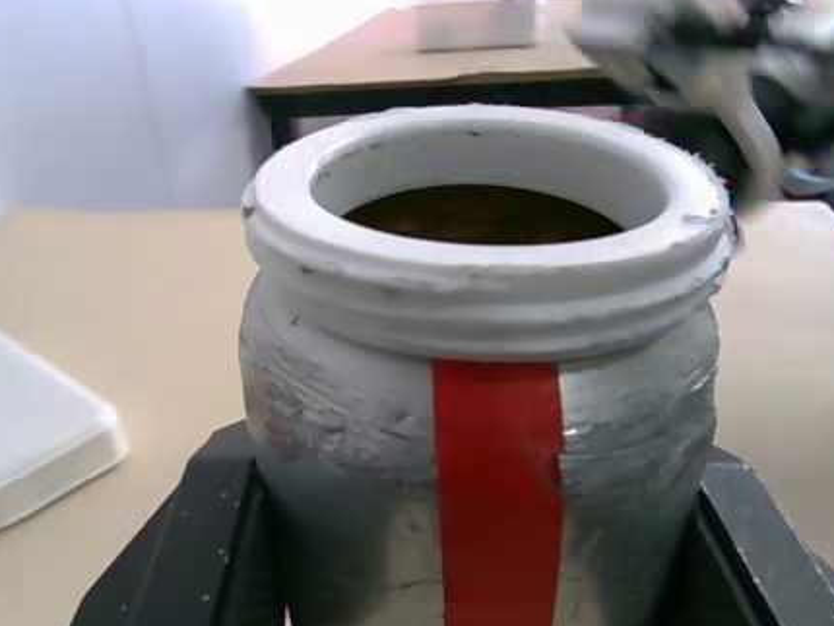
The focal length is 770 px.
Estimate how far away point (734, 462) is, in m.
0.075
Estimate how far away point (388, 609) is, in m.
0.068
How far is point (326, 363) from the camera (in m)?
0.061
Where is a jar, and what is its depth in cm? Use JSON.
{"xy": [480, 415], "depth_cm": 5.8}
